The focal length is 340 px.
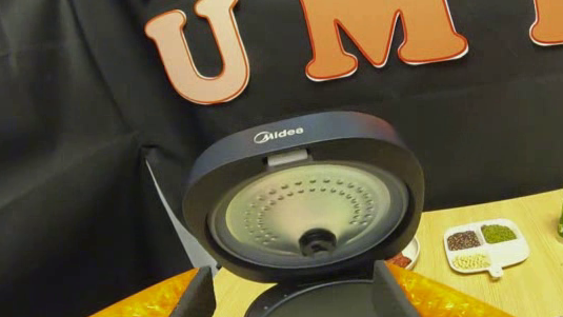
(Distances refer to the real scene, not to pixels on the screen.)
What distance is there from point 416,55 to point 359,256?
19.61 inches

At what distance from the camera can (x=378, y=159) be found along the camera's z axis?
10.18 inches

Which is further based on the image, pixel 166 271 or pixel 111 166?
pixel 166 271

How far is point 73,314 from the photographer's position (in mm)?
716

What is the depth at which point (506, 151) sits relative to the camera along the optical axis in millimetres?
643

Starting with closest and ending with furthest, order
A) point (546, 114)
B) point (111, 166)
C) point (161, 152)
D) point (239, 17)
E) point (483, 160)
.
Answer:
1. point (546, 114)
2. point (483, 160)
3. point (239, 17)
4. point (111, 166)
5. point (161, 152)

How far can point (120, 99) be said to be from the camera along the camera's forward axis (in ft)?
3.433

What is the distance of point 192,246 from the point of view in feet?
4.344

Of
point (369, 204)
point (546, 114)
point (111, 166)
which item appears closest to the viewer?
point (369, 204)

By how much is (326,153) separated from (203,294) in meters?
0.153

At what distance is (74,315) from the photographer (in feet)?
2.359

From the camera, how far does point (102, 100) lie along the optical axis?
1007 millimetres

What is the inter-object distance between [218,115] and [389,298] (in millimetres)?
853

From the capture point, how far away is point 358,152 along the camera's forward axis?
0.251 meters

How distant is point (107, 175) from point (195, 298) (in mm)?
990

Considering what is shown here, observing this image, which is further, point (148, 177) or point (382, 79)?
point (148, 177)

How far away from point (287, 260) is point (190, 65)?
0.703 m

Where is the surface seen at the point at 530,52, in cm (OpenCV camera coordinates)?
(53.2, -24.0, 53.4)

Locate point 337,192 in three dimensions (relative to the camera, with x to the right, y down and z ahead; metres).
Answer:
(0.053, 0.037, 0.315)

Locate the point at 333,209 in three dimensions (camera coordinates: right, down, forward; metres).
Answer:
(0.052, 0.059, 0.336)

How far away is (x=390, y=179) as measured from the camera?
29.2cm

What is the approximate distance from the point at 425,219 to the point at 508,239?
22.3 cm

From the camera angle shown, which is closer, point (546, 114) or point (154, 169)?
point (546, 114)
